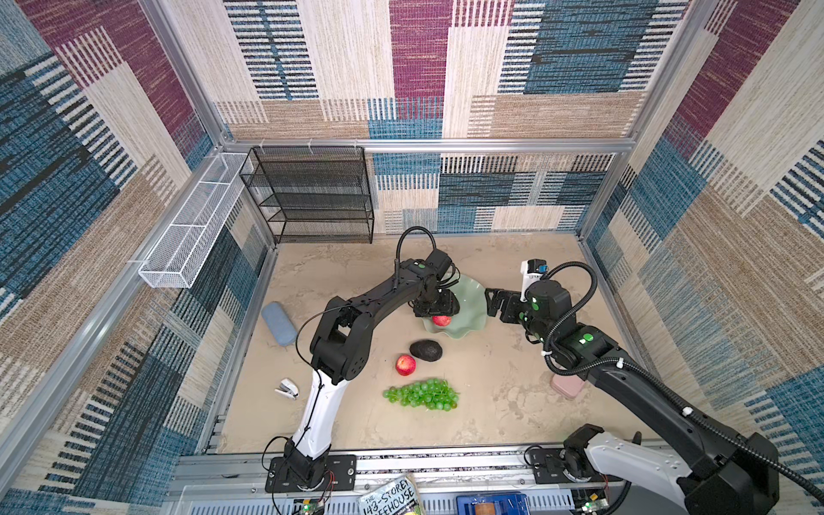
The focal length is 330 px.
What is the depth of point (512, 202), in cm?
117.9
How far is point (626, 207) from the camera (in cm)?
102.5
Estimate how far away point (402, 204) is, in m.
1.165
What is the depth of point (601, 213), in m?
1.167
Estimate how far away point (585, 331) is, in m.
0.565
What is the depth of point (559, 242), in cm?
122.3
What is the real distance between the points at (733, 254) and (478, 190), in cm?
67.9
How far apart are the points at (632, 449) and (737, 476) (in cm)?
20.3
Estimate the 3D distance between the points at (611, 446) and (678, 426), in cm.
20.5
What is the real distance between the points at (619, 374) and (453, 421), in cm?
44.9
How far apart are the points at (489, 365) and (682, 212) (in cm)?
62.6
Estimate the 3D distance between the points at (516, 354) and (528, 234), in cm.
51.0
